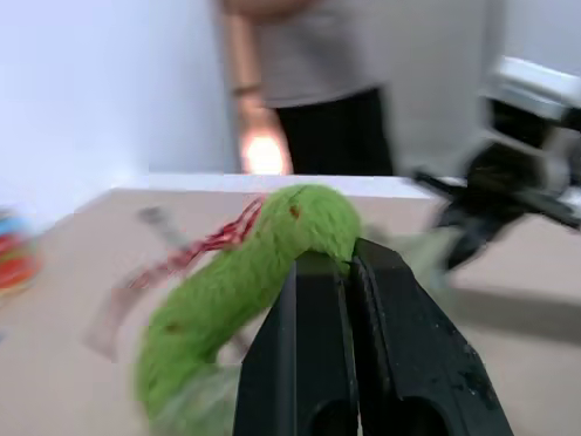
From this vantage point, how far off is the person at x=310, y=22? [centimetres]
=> I'd estimate 98.5 cm.
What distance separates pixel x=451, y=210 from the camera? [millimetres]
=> Pixel x=451, y=210 sits about 322 mm away.
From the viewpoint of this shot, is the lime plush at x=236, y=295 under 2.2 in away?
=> nope
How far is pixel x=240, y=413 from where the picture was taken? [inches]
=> Around 2.4 in.
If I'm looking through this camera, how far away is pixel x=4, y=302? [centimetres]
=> Depth: 53.0 cm.
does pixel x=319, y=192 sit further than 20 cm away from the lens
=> nope
